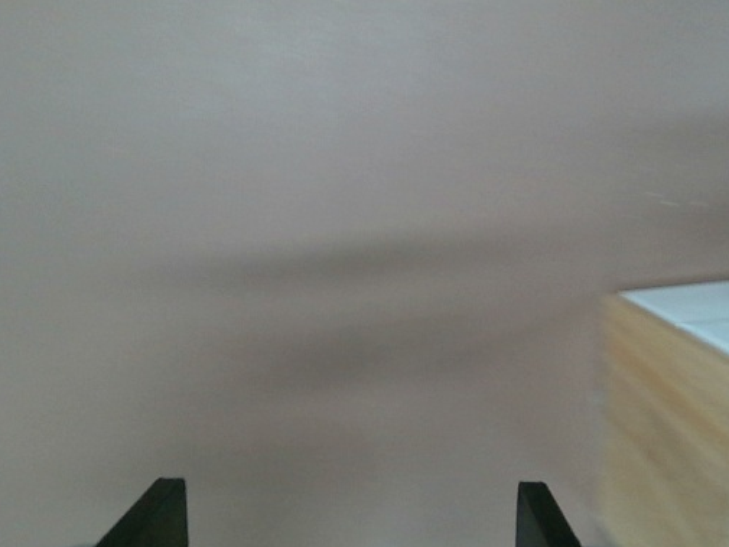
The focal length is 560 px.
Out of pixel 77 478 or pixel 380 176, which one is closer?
pixel 380 176

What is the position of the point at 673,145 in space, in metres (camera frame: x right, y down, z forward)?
(0.283, -0.118, 0.499)

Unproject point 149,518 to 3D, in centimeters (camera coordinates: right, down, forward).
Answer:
(-4.9, 5.6, 12.9)

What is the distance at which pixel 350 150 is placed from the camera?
1.591 feet

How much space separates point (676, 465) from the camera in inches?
17.14

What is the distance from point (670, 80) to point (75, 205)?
0.53 metres

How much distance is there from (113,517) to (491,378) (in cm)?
39.8

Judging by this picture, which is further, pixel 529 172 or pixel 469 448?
pixel 469 448

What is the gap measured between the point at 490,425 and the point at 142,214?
1.261 feet

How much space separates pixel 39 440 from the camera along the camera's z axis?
1.754ft

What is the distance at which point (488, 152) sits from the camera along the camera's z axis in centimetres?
49.1

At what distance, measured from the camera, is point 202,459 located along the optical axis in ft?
1.80

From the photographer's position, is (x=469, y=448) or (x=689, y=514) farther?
(x=469, y=448)

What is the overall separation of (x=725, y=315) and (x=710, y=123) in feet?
0.60

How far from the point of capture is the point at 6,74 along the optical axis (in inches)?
17.92

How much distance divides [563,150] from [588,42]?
9.2 cm

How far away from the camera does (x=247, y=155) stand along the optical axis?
1.578ft

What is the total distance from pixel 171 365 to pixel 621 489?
1.468ft

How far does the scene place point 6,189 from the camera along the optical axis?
0.48 m

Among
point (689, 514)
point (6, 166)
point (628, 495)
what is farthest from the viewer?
point (628, 495)

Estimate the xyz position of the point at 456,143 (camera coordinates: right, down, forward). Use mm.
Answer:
(81, -114, 488)

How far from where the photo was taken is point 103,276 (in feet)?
1.64

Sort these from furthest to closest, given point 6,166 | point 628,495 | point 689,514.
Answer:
point 628,495 → point 6,166 → point 689,514
